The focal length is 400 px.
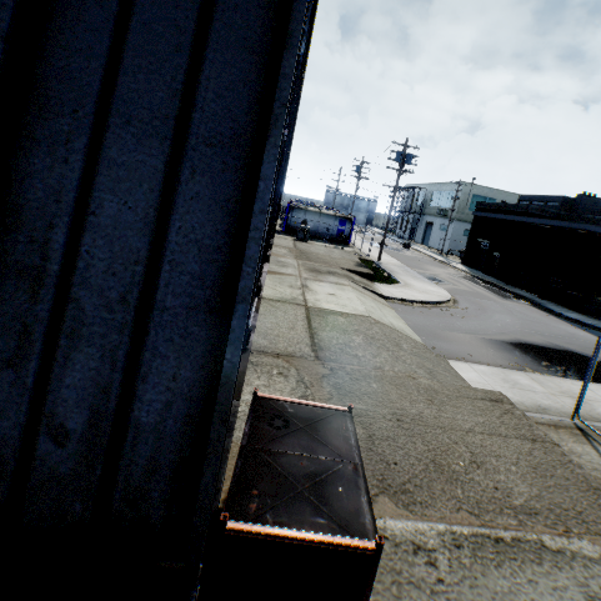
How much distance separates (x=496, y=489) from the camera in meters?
5.90

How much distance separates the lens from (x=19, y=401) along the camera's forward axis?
2.20 meters

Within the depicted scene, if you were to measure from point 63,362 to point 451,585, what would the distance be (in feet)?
14.2

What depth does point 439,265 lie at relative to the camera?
39944 millimetres

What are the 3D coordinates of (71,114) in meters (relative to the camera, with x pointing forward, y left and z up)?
(2.13, 1.22, 1.00)

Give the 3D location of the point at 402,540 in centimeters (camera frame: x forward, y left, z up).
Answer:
(473, -118, -268)

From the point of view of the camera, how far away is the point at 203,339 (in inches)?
88.6

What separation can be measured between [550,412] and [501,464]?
462 cm

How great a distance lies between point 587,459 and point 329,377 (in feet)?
18.2

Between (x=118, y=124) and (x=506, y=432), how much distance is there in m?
8.02

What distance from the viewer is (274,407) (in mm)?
4644

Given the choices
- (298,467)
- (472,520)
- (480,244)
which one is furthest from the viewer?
(480,244)

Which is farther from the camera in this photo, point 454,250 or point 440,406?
point 454,250

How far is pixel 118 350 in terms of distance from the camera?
2.22m

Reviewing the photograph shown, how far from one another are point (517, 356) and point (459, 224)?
42.2m

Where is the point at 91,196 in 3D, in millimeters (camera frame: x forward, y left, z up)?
(2166, 1109, 563)

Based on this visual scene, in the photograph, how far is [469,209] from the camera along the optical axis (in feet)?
171

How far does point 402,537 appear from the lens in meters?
4.76

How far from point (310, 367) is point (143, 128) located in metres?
7.02

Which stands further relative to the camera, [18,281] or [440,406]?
[440,406]

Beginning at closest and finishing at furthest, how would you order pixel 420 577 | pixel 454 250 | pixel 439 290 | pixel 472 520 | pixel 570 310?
pixel 420 577 < pixel 472 520 < pixel 439 290 < pixel 570 310 < pixel 454 250

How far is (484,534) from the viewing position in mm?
5027
